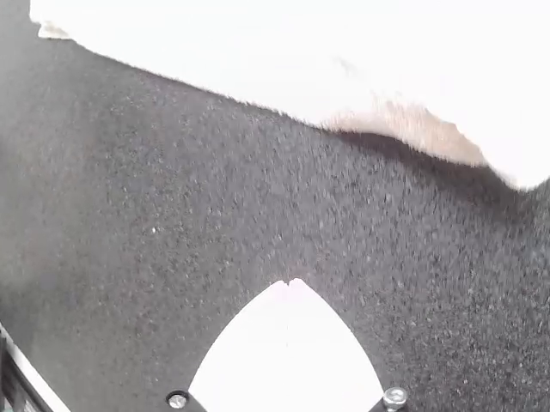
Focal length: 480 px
> Identify whichever of the surface at (64, 400) and the surface at (432, 194) lies farther from the camera.
surface at (64, 400)
> I need to know: is the surface at (308, 19) nearer the camera than the surface at (6, 181) is? Answer yes or no.
Yes.
> How far apart, point to point, are the surface at (264, 174) and the surface at (64, 400), in inches? Leave out the unit.
9.9
> Check if the surface at (264, 174) is closer to camera than the surface at (366, 323). Answer yes or no.
No.
> What's the spatial distance between the surface at (372, 302) and the surface at (308, 19), in inches? Leave out the unit.
5.4
> In the actual world, the surface at (366, 323) is how far from the surface at (6, 181), in inches? Leave out the unit.
14.5
> What's the camera depth reading for the surface at (372, 302), in inches? Leave out the unit.
7.9
